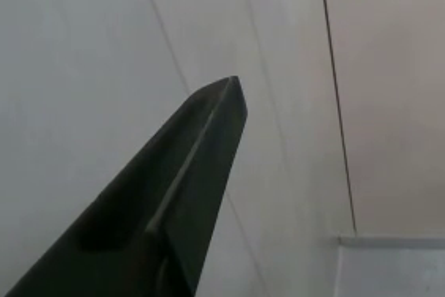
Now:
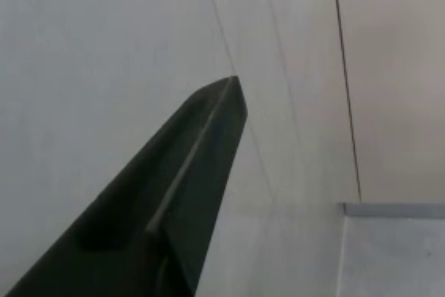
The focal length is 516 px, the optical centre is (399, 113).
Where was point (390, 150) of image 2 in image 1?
[387, 186]
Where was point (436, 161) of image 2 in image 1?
[436, 197]
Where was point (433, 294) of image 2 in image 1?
out of view
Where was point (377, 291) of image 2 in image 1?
out of view
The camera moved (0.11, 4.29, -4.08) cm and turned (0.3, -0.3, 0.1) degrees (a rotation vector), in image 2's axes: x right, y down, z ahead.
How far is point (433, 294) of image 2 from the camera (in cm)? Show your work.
Match in image 1: out of view, so can't triangulate
Depth ~ 76.2 cm
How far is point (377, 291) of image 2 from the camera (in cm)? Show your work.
Match in image 1: out of view, so can't triangulate
Depth ~ 76.7 cm
